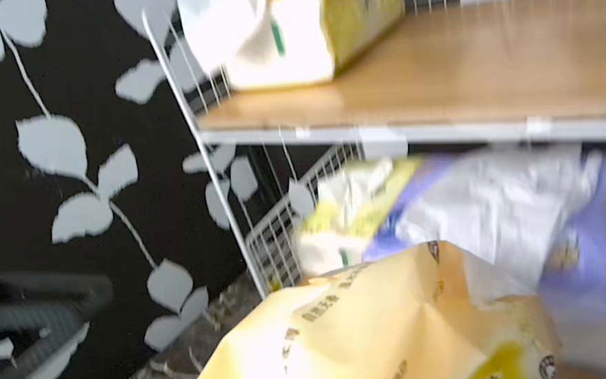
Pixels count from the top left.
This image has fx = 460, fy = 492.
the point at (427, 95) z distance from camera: 0.24 metres
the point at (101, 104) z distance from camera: 0.74 metres
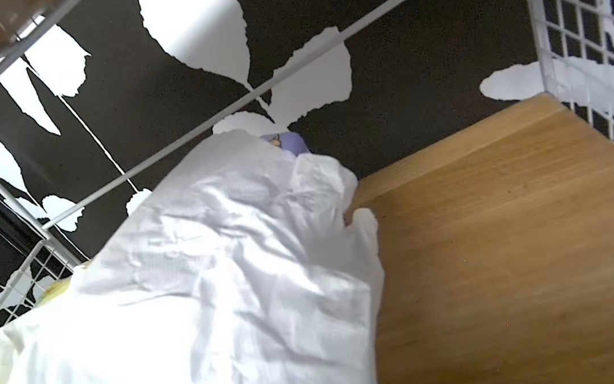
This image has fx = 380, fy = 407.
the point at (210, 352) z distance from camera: 0.09 metres
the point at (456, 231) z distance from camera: 0.16 metres
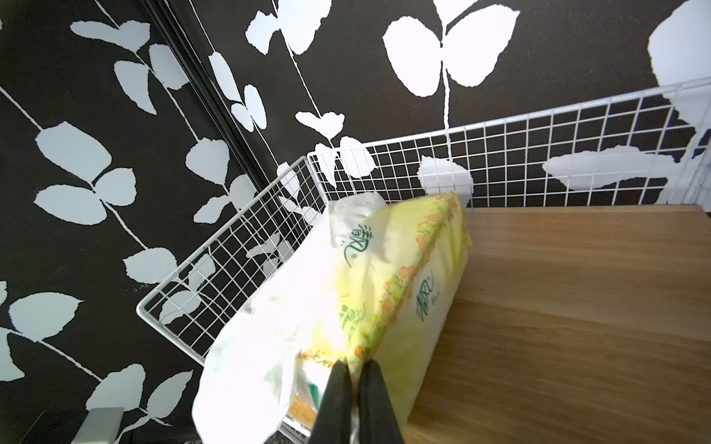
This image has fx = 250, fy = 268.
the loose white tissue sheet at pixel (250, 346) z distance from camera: 0.11 metres
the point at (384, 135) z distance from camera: 0.38 metres
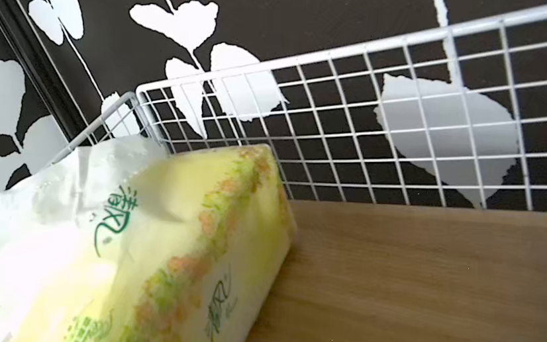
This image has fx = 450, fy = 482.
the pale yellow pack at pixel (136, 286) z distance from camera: 0.13 metres
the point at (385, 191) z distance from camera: 0.39 metres
